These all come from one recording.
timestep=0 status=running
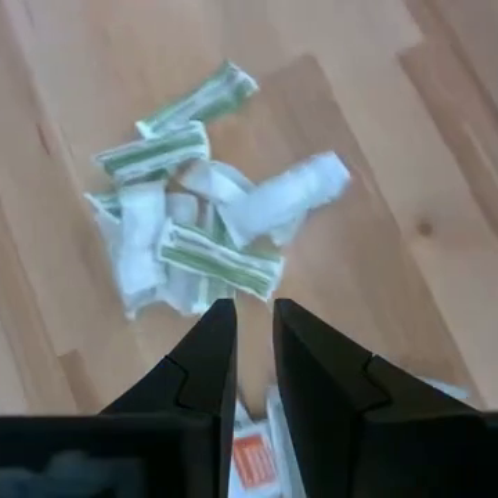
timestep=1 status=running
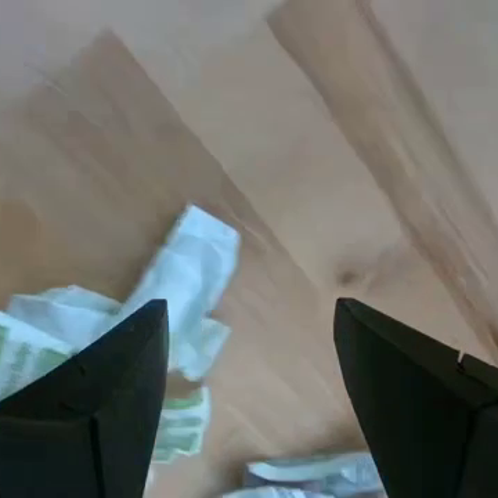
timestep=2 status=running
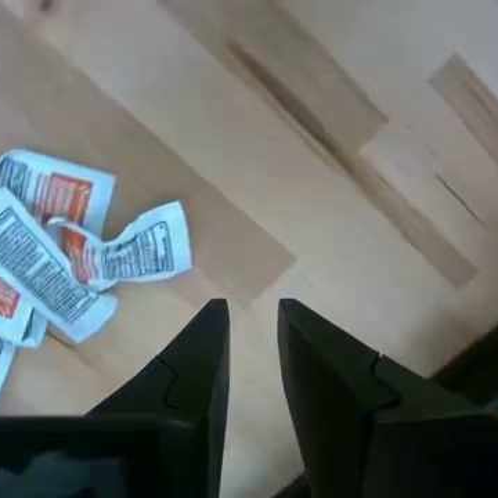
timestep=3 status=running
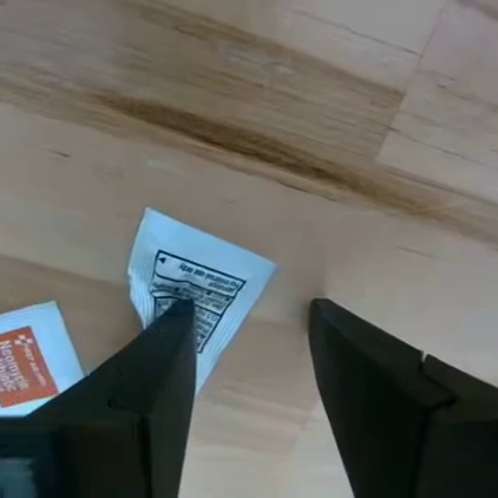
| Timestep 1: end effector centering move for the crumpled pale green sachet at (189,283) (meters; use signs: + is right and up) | -0.019, 0.003 |
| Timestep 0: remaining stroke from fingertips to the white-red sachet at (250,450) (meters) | 0.056 |
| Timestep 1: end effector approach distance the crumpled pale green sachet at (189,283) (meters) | 0.015 |
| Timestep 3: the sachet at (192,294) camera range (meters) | 0.103 |
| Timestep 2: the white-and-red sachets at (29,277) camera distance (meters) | 0.176 |
